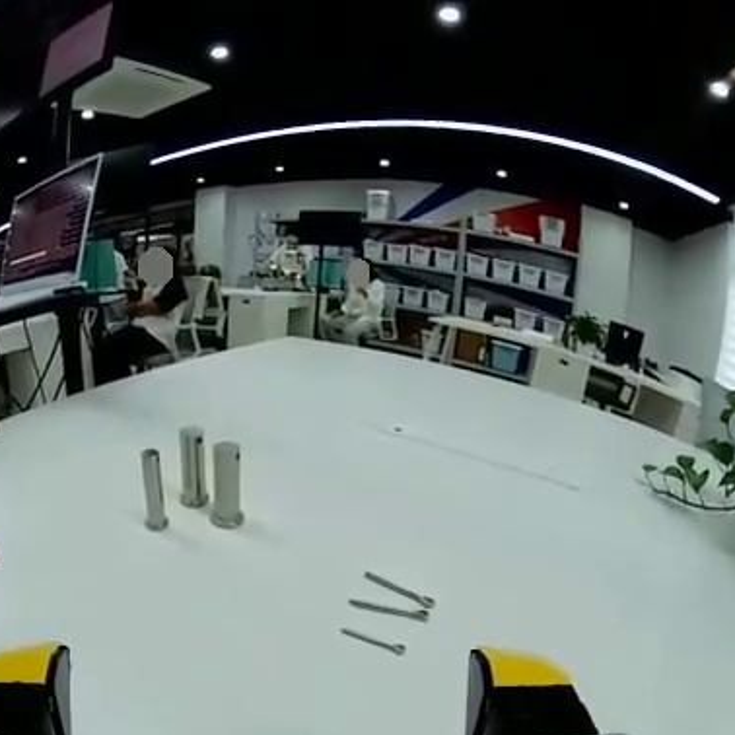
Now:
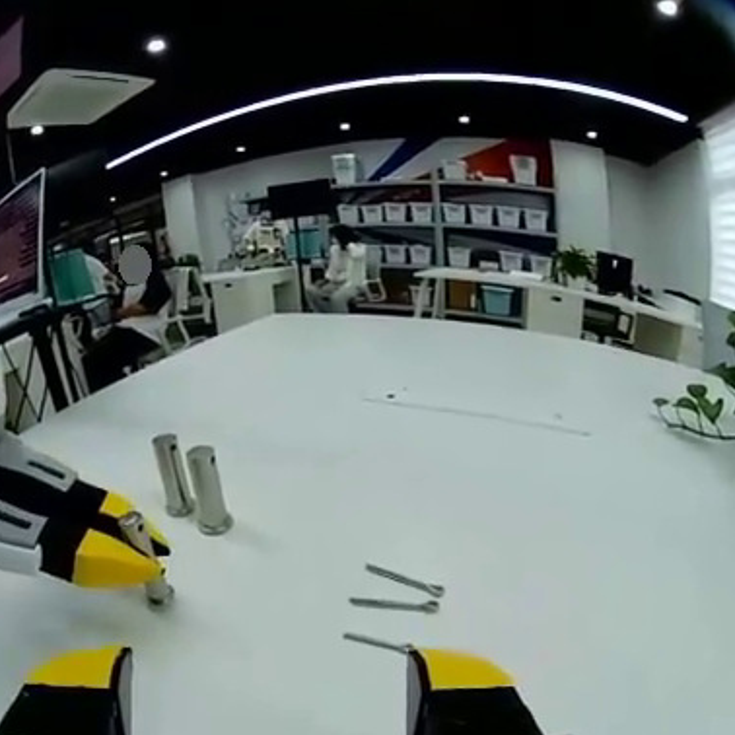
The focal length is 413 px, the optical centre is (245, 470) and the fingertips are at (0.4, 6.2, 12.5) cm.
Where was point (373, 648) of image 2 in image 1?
[367, 645]
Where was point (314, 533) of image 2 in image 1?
[318, 538]
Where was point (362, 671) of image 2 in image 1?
[356, 666]
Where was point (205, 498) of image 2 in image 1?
[221, 492]
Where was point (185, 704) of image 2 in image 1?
[184, 679]
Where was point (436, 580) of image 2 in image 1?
[428, 593]
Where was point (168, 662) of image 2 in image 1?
[167, 639]
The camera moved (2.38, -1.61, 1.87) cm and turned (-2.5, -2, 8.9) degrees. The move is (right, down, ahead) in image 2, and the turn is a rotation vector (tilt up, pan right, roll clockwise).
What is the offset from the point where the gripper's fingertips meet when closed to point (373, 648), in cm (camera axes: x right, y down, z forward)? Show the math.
Same point in image 1: (367, 645)
Lens distortion: significant, but it mostly cancels in the depth
Corrected for the turn = (367, 645) rotated by (2.5, 2, -8.9) degrees = (405, 604)
Parallax in y = 604 − 648 = -44 px
Pixels from centre = 604 − 470 = 134 px
Depth = (focal length × move down − pixels from centre × move ahead) ÷ parallax = (413 × (-1.61) − 134 × 1.87) ÷ (-44) = (-664.93 − 250.58) ÷ (-44) = -915.51 ÷ (-44) = 20.8 cm
Right of the camera ≈ 7.1 cm
Down from the camera ≈ 10.0 cm
Offset = (right, down, depth) − fingertips = (7.1, 10.0, 20.8) − (0.4, 6.2, 12.5) = (6.7, 3.8, 8.3) cm
Between the fingers? no
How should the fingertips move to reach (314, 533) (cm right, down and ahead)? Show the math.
Same point in image 1: (318, 538)
Lens distortion: small
Corrected for the turn = (318, 538) rotated by (2.5, 2, -8.9) degrees = (341, 507)
Parallax in x = 341 − 314 = 27 px
Pixels from centre = 341 − 245 = 96 px
Depth = (focal length × move right − pixels from centre × move ahead) ÷ parallax = (413 × 2.38 − 96 × 1.87) ÷ 27 = (982.94 − 179.52) ÷ 27 = 803.42 ÷ 27 = 29.8 cm
Right of the camera = (x − centre x) × depth ÷ focal length = (314 − 245) × 29.8 ÷ 413 = 5.0 cm
Down from the camera = (y − centre y) × depth ÷ focal length = (533 − 470) × 29.8 ÷ 413 = 4.5 cm
Offset = (right, down, depth) − fingertips = (5.0, 4.5, 29.8) − (0.4, 6.2, 12.5) = (4.6, -1.7, 17.3) cm
Between the fingers? no
